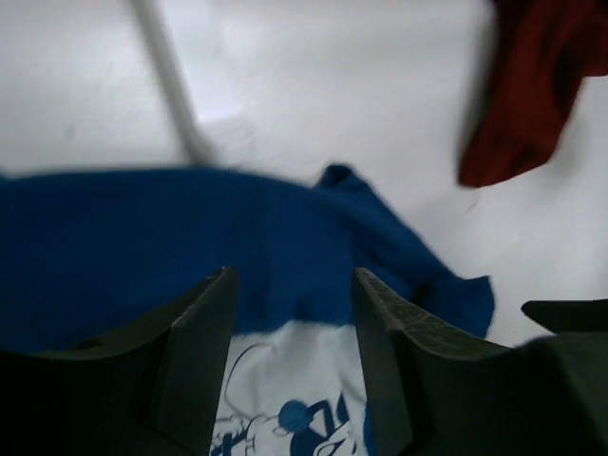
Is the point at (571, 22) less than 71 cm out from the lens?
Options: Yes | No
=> Yes
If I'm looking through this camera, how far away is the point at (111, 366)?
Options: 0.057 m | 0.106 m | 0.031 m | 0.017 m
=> 0.057 m
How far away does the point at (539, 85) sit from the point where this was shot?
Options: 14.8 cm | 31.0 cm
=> 31.0 cm
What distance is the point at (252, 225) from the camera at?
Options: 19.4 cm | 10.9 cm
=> 19.4 cm
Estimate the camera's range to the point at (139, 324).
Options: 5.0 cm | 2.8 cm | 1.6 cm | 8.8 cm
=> 8.8 cm
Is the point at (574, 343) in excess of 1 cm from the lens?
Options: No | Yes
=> Yes
